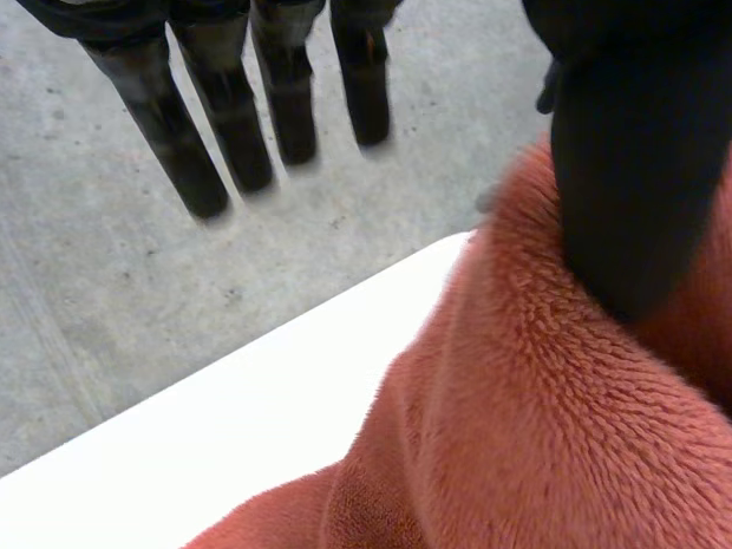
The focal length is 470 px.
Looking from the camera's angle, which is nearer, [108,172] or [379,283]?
[108,172]

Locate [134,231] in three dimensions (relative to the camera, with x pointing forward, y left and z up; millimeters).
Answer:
(582, 292, 53)

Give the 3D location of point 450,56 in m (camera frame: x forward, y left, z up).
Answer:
(0.913, -0.167, 0.432)

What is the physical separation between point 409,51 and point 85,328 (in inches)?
27.52

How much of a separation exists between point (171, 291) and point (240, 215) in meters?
0.141

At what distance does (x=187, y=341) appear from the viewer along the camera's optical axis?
2.019ft

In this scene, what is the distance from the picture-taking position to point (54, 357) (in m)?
0.531

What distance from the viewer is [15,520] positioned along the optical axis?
0.380 m

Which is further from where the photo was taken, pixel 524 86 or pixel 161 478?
pixel 524 86

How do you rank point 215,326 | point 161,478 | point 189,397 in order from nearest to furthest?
1. point 161,478
2. point 189,397
3. point 215,326

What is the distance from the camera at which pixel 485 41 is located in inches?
38.31

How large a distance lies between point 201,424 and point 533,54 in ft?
3.460

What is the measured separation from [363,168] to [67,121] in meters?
0.423

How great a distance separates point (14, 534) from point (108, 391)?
0.717ft

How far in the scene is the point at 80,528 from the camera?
32.5 centimetres

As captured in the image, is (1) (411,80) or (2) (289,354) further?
(1) (411,80)

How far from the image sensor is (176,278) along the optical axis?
610 millimetres

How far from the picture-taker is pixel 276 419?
38.0cm

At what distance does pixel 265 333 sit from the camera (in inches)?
26.74

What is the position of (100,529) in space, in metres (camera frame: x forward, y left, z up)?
(0.313, 0.181, -0.175)

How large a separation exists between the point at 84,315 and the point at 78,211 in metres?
0.124

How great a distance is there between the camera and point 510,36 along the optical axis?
1019 mm

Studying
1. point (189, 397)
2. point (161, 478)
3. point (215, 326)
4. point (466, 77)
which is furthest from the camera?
point (466, 77)
